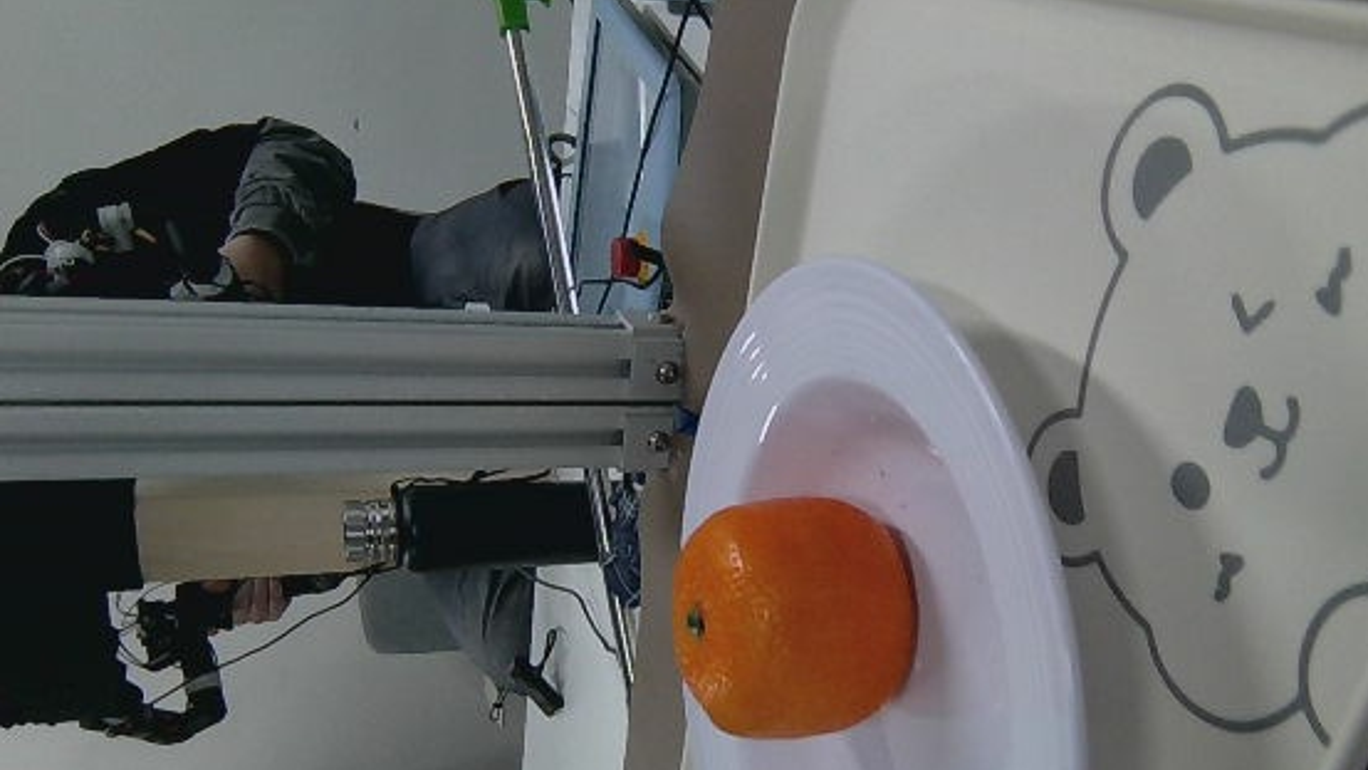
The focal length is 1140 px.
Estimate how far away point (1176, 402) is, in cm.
22.6
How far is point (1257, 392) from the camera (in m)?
0.207
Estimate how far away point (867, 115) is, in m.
0.340
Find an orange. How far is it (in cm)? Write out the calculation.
Position in the image: (795, 605)
Opposite edges: (674, 617), (916, 617)
Size in the image = 916 - 674 = 242 px
True size: about 6.8 cm
Depth = focal length * true size / size in the image = 1140 * 6.8 / 242 = 32.0 cm
